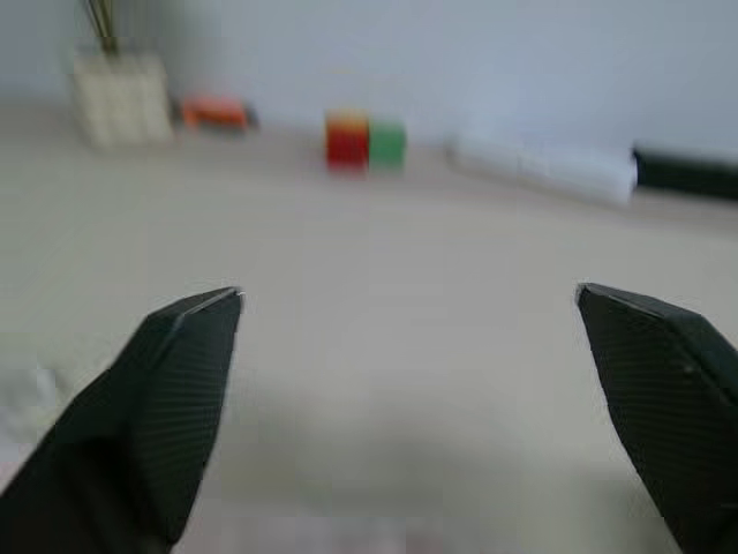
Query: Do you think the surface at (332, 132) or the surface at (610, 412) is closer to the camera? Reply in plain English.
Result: the surface at (610, 412)
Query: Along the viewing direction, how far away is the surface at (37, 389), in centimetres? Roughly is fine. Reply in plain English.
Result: 19 centimetres or so.
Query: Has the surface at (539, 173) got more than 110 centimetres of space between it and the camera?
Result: Nope
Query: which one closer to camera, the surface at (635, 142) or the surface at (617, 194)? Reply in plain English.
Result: Closer: the surface at (617, 194)
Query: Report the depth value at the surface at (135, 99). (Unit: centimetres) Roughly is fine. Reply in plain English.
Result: It's 48 centimetres away.
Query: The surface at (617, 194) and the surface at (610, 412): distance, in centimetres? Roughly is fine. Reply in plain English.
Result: Somewhere around 47 centimetres.
